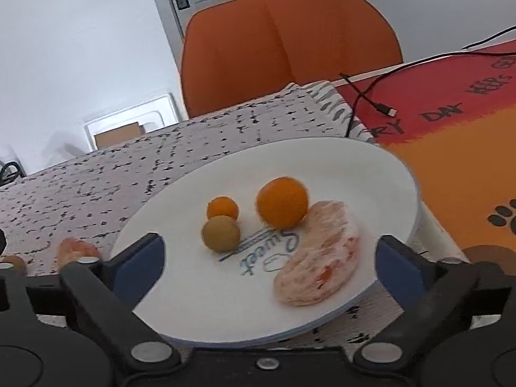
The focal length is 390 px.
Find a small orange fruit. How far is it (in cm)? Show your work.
Location: (284, 198)
Edges: (264, 221), (302, 184)
Span in pixels = sqrt((302 - 264)^2 + (221 - 184)^2) = 53 px
Actual span ≈ 3.6 cm
Depth = focal length * actual span / span in pixels = 390 * 3.6 / 53 = 26.5 cm
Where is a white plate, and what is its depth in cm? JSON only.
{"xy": [208, 300], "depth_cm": 23.0}
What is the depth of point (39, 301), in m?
0.076
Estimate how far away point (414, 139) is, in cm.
36.4
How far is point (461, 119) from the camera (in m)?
0.372
